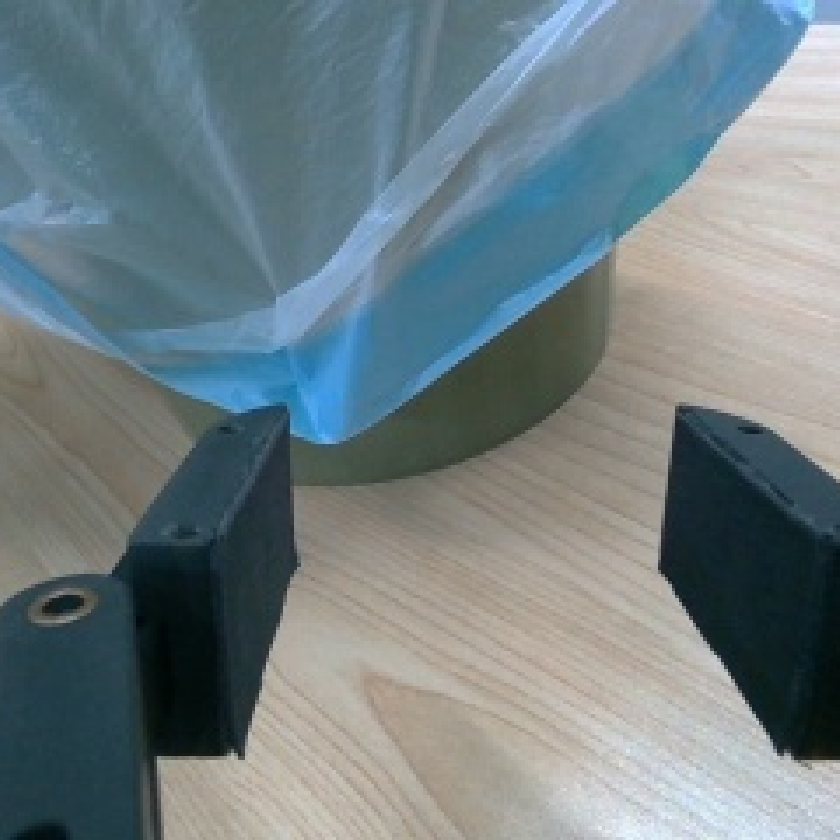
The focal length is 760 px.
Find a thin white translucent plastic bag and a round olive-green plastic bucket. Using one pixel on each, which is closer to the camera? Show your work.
Thin white translucent plastic bag: at (274, 194), depth ~ 17.1 cm
Round olive-green plastic bucket: at (512, 383), depth ~ 21.7 cm
Depths: 17.1 < 21.7
Answer: thin white translucent plastic bag
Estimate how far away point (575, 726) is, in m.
0.15
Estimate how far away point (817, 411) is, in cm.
21.1
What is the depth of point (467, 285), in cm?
18.4
